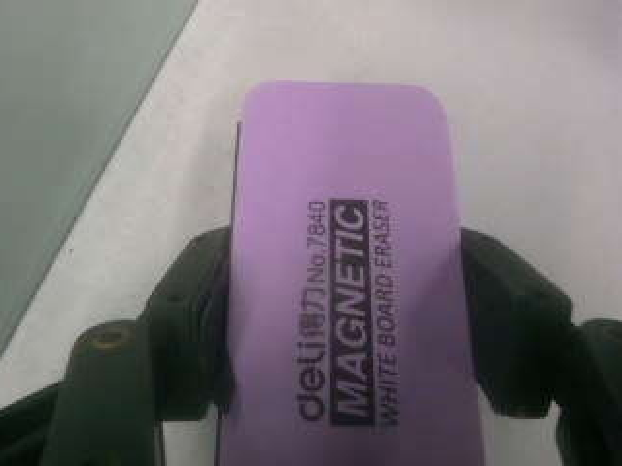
- true distance pixel column 424, row 158 to pixel column 185, row 239: 69 mm.
- distance from camera to the purple eraser at column 345, row 282: 78 mm.
- pixel column 325, row 35 range from camera: 146 mm.
- sensor-to-pixel column 140, row 129 distance: 128 mm.
